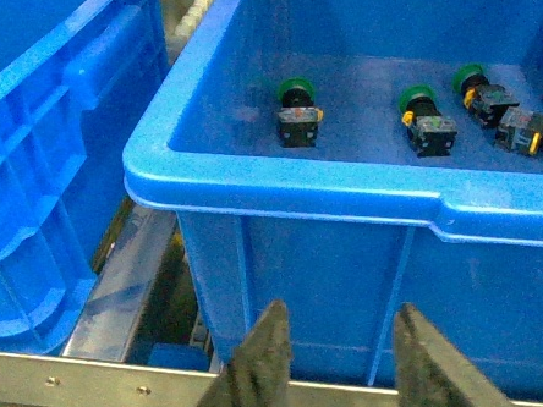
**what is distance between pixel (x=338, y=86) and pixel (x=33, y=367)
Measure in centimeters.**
about 43.8 cm

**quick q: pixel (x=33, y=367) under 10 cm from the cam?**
no

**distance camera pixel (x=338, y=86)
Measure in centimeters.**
about 57.8 cm

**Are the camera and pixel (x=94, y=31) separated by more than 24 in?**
no

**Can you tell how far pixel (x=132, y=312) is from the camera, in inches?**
about 12.3 in

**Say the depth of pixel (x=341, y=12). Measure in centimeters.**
about 59.8 cm

